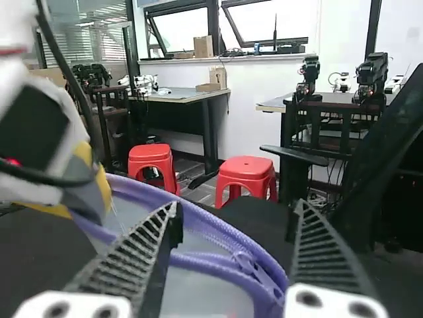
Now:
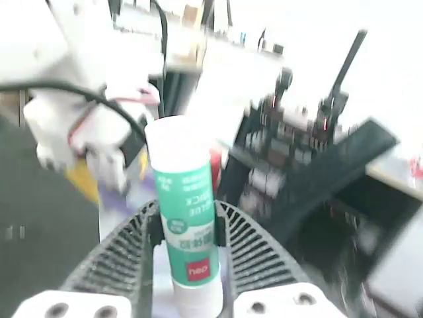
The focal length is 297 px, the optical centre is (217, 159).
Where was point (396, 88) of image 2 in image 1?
out of view
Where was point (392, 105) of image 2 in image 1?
out of view
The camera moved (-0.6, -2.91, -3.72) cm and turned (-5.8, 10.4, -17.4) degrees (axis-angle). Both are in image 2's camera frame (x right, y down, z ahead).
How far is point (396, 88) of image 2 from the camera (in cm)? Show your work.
In image 1: out of view, so can't triangulate
Depth by eye ~ 164.0 cm
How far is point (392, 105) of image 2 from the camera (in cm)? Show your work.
In image 1: out of view, so can't triangulate
Depth by eye ~ 163.9 cm
